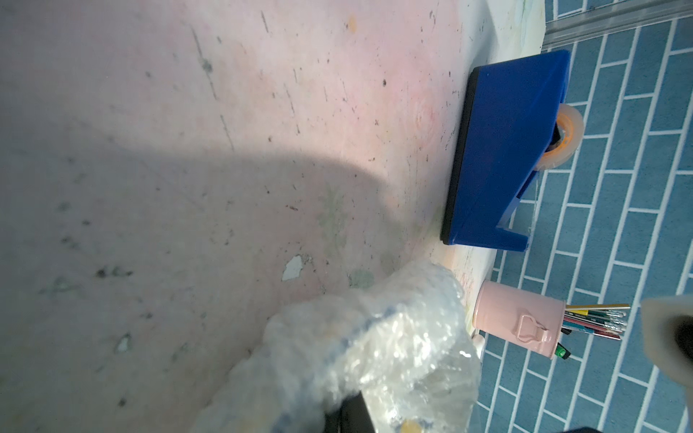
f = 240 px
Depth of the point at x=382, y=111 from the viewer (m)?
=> 0.134 meters
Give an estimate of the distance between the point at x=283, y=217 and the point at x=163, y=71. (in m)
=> 0.054 meters
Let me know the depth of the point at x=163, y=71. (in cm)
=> 6.3 centimeters
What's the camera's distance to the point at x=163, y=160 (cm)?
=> 6.7 centimeters
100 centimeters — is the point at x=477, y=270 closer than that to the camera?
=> Yes
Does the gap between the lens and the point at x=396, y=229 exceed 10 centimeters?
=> Yes
